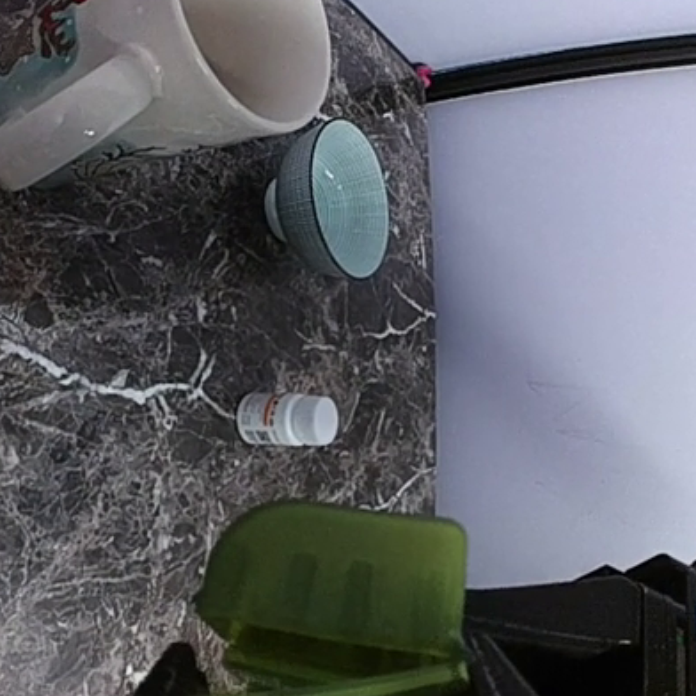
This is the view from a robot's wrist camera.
Operator: If the mug were pushed a little toward the right edge of the frame, would it get farther from the centre?
Robot: no
Operator: Would the mug have to move rightward in the picture to reach its centre?
Robot: yes
